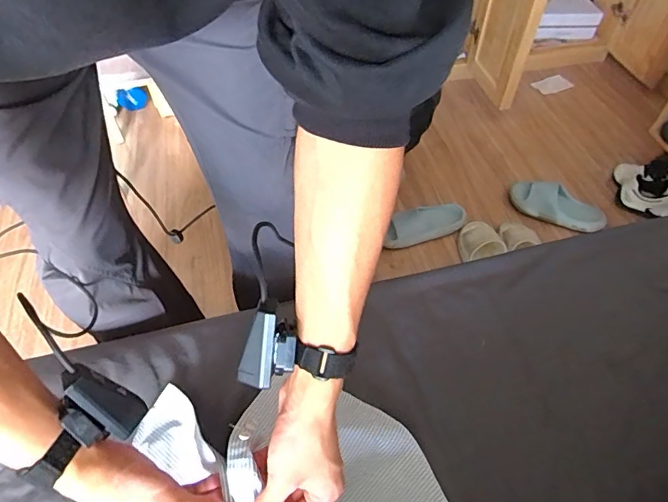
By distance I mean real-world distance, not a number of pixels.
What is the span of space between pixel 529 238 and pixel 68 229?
1081mm

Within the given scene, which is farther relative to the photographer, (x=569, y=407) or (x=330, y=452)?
(x=569, y=407)

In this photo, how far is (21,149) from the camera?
0.49 metres

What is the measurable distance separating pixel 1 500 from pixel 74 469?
0.825 feet

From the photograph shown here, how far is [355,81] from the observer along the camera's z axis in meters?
0.27

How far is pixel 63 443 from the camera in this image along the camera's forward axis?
1.153 ft

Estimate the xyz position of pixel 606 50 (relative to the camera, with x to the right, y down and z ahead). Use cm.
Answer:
(109.9, -80.7, 183.6)

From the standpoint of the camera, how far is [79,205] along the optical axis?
551mm

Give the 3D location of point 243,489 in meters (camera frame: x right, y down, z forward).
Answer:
(-0.083, 0.217, 0.415)

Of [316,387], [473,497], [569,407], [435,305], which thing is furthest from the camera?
[435,305]

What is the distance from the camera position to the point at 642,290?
0.69 metres

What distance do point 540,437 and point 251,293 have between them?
47.6 centimetres

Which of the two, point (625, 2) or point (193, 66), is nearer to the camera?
point (193, 66)

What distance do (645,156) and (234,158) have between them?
1308 millimetres

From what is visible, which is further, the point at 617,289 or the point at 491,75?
the point at 491,75

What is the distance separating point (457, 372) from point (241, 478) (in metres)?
0.32

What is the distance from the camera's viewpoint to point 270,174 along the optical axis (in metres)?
0.61

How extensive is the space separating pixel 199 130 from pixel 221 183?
0.08 m

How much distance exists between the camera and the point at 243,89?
0.56 m

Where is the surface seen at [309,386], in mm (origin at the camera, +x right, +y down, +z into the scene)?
(-20, 112, 378)

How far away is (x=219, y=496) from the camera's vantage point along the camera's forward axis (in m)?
0.42

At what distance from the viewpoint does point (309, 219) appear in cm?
35.6

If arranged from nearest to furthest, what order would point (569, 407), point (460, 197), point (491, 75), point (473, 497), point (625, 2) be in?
point (473, 497) < point (569, 407) < point (460, 197) < point (491, 75) < point (625, 2)
